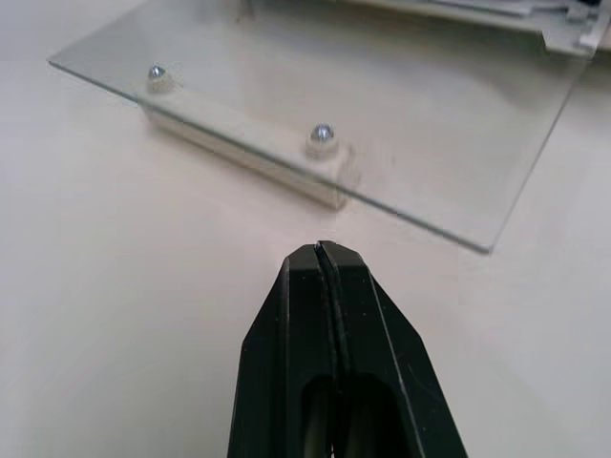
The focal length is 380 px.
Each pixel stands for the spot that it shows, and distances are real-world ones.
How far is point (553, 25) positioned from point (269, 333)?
17.8 cm

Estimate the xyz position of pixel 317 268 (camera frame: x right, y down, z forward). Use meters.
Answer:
(0.004, 0.008, 0.075)

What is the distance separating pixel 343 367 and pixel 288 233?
9.6cm

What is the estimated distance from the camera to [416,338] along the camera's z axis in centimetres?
6.5

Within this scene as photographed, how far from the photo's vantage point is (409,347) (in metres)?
0.063

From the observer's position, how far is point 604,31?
0.485 ft

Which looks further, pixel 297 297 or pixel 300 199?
pixel 300 199

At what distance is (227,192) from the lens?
16.9cm

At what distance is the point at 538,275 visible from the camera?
0.125 m

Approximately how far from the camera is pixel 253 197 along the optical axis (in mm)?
165

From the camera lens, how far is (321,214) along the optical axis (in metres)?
0.153

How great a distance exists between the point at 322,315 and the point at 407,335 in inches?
0.61

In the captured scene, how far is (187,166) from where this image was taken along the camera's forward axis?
0.600 ft

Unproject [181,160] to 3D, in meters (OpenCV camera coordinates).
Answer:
(-0.058, -0.033, 0.186)

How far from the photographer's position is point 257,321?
69 mm

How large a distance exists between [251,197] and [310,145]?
3.5 centimetres

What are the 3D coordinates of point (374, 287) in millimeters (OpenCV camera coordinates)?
(14, 11, 72)
